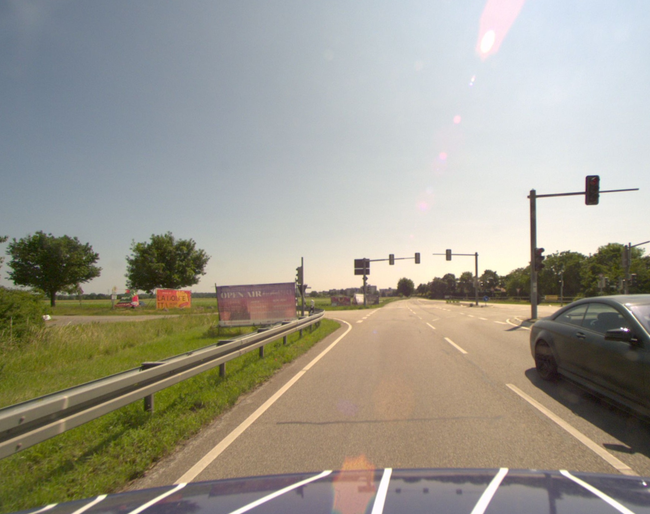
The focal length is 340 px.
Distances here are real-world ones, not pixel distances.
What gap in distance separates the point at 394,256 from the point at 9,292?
34307 mm

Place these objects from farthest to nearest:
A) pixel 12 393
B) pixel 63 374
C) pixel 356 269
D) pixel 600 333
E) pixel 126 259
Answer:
pixel 126 259 > pixel 356 269 > pixel 63 374 > pixel 12 393 > pixel 600 333

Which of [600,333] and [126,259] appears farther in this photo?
[126,259]

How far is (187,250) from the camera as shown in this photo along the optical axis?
5729cm

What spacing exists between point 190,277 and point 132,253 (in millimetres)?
7696

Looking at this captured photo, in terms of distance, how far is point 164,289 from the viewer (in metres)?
46.9

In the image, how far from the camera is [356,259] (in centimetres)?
4505

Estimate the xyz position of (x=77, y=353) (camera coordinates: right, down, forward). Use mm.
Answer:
(-6917, 2866, 11133)

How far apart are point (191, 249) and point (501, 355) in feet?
179

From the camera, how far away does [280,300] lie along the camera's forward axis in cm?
1524

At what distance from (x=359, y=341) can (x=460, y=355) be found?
4.20m

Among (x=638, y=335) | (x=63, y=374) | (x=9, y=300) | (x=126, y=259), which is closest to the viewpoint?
(x=638, y=335)

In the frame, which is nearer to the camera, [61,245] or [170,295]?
[170,295]

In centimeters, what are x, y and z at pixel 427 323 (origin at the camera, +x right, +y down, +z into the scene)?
(539, 341, 1683)

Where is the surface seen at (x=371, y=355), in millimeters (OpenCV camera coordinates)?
(1314, 2637, 8902)

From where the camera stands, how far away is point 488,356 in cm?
762

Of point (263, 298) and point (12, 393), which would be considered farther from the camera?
point (263, 298)

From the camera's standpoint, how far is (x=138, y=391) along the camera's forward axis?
3.99 meters

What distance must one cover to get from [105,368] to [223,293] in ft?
19.9

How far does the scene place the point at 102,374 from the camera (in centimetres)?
906

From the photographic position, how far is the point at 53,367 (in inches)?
387

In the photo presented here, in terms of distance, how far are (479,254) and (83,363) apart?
36.8 metres

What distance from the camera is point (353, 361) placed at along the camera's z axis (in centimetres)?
815
